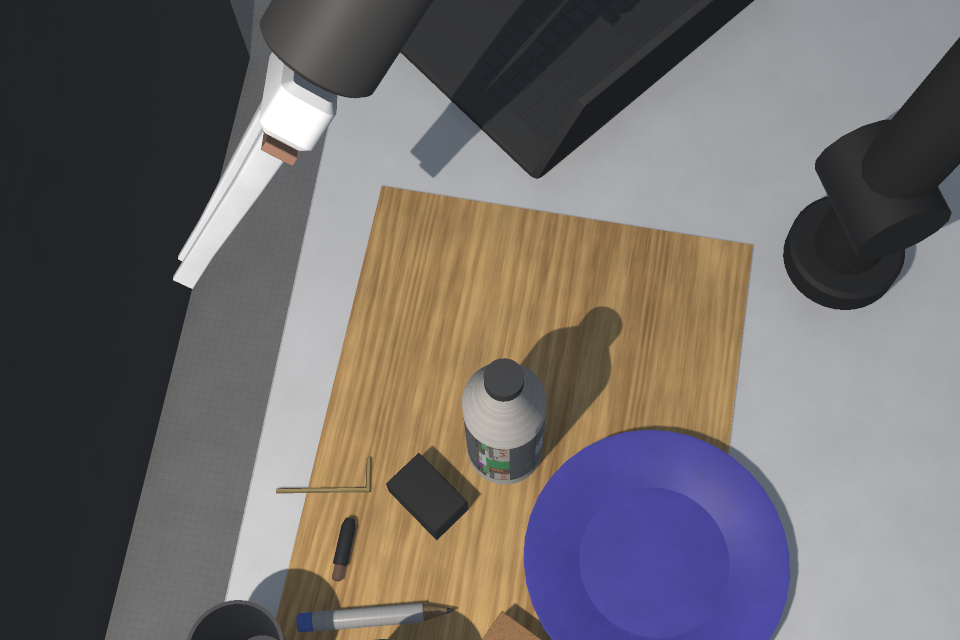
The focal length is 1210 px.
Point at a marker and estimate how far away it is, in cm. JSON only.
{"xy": [368, 617], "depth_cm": 101.9}
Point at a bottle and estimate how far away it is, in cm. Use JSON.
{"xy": [504, 421], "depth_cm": 92.9}
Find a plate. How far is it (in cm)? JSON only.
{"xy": [655, 545], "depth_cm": 104.7}
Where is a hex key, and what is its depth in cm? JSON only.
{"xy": [337, 489], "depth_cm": 107.2}
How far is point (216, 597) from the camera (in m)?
1.766
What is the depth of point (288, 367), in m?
1.121
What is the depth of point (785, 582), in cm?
101.9
